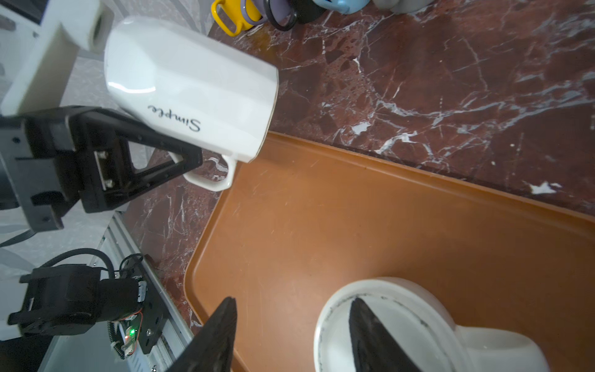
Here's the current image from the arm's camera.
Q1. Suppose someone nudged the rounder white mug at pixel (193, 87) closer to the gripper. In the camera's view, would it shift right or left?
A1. right

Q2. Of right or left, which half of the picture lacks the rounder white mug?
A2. right

